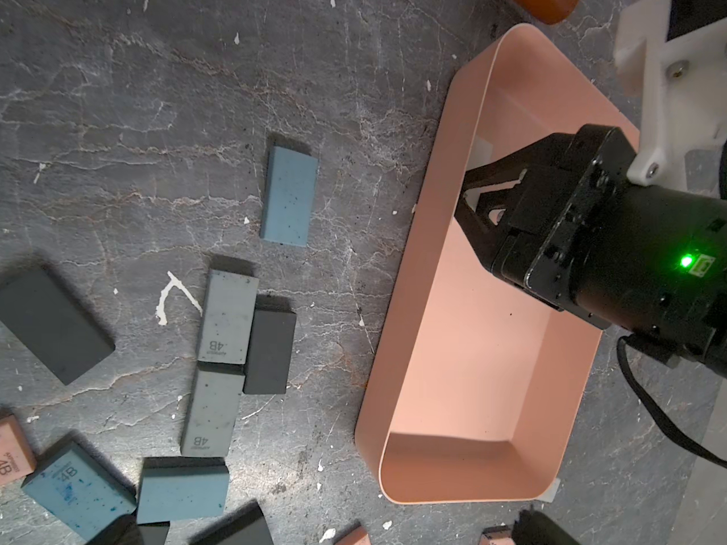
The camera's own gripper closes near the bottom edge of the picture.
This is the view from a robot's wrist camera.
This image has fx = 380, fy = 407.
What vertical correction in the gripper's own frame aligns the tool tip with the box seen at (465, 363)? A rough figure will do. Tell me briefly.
Move 7 cm down.

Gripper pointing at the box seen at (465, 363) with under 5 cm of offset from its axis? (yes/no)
No

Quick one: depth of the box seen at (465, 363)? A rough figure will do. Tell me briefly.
Estimated at 29 cm.

